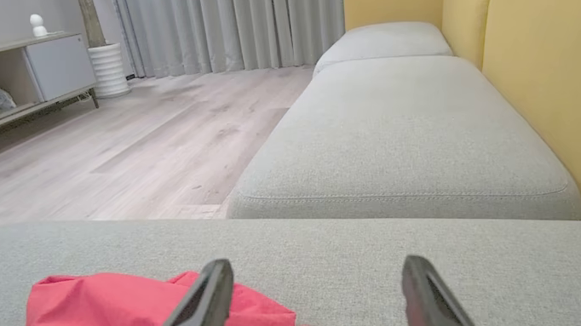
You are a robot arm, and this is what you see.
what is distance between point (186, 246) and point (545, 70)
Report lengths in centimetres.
Around 79.5cm, point to point.
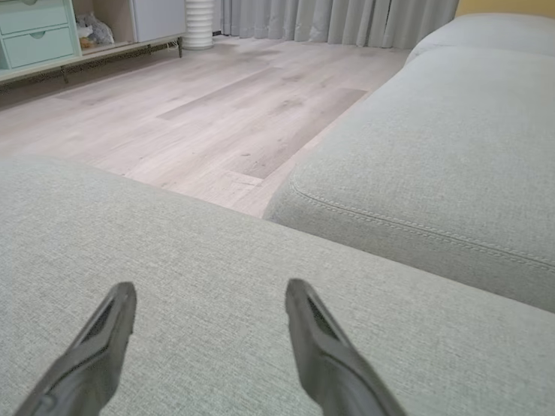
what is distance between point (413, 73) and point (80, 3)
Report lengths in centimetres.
Around 235.1cm, point to point.
